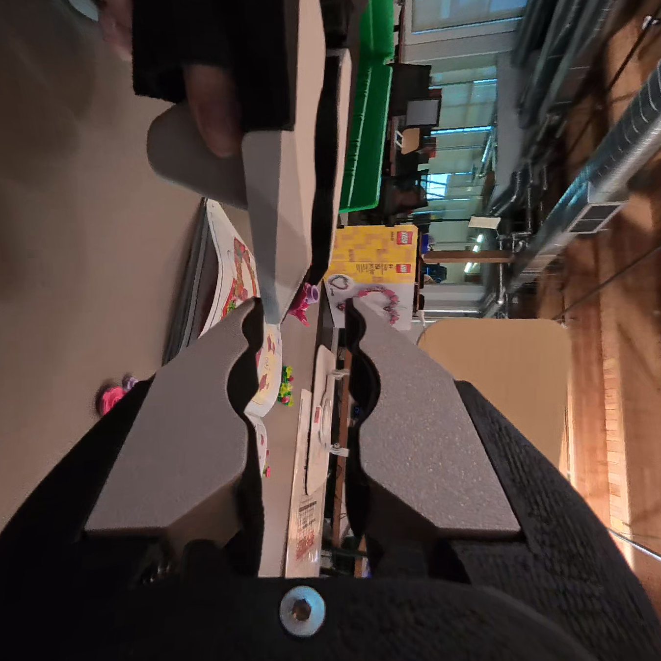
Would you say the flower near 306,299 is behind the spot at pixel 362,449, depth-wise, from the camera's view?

Yes.

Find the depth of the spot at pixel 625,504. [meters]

4.000 m.

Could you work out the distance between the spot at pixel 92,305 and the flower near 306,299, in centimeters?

9.5 cm.

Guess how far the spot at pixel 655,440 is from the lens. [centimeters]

406.2 cm.

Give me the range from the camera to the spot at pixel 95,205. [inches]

6.6 in.

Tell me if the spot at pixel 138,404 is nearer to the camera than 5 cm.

No.

